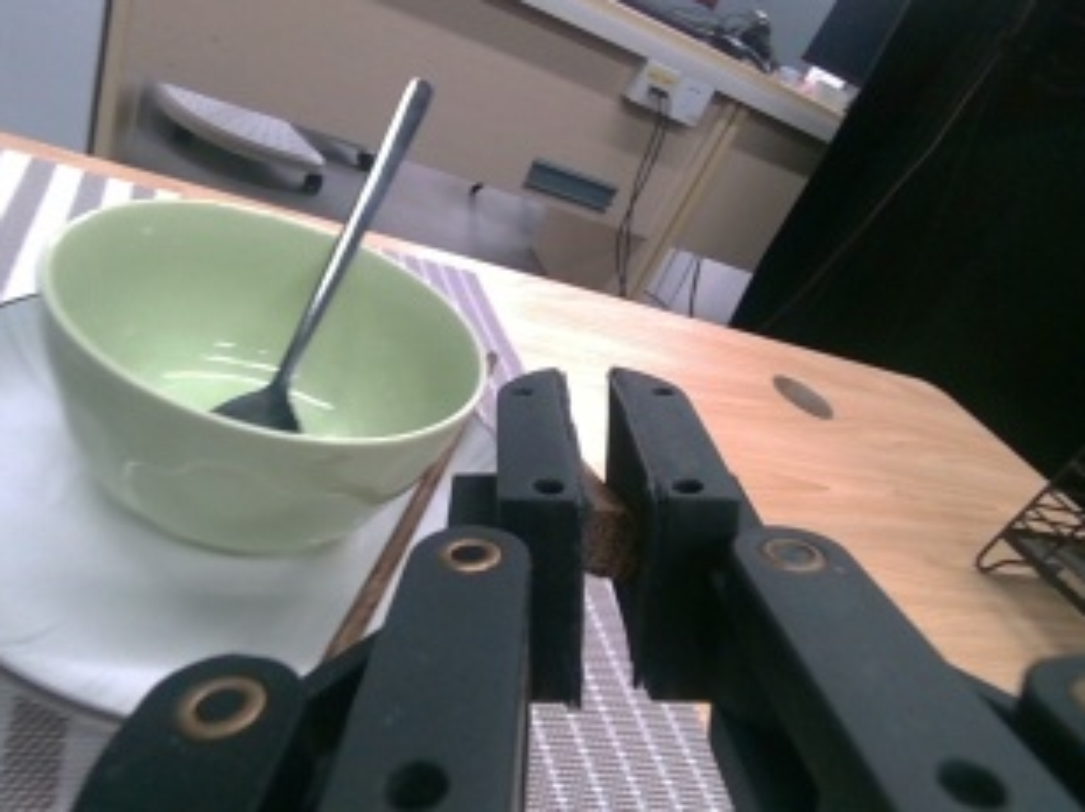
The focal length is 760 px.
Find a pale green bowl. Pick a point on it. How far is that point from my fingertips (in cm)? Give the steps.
Where the fingertips would meet: pixel (573, 441), depth ≈ 11.4 cm
Pale green bowl: pixel (176, 278), depth ≈ 23.8 cm
Forward = object depth - fingertip depth = 23.8 - 11.4 = 12.4 cm
Right of the fingertips ≈ -11.4 cm
Down from the fingertips ≈ -4.3 cm
Straight-line distance = sqrt(forward^2 + right^2 + down^2) = sqrt(12.4^2 + (-11.4)^2 + (-4.3)^2) = 17.4 cm
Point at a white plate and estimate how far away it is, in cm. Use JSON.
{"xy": [78, 596], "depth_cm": 18.9}
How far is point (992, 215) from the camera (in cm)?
147.4
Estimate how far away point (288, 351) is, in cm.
24.2
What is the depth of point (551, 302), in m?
0.487
